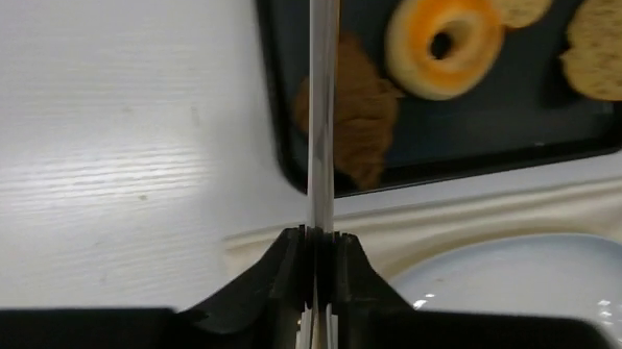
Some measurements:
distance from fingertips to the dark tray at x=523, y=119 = 11.4in
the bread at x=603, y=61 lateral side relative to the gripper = right
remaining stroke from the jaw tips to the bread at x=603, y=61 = 9.0in
